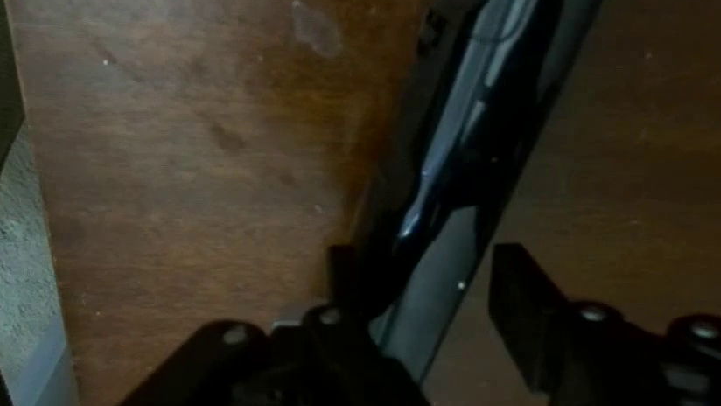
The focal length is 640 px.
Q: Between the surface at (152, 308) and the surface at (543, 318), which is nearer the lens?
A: The surface at (543, 318).
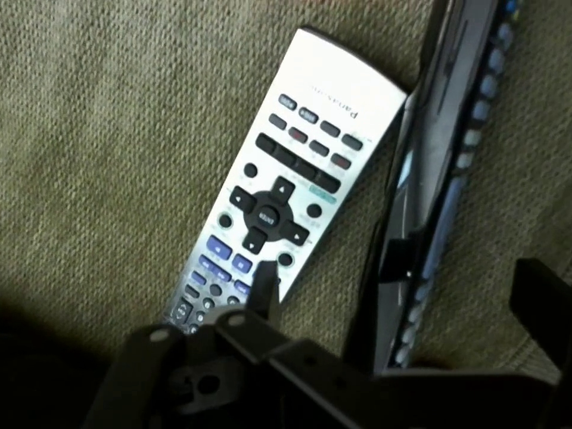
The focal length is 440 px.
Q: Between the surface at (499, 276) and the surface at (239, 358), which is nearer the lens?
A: The surface at (239, 358).
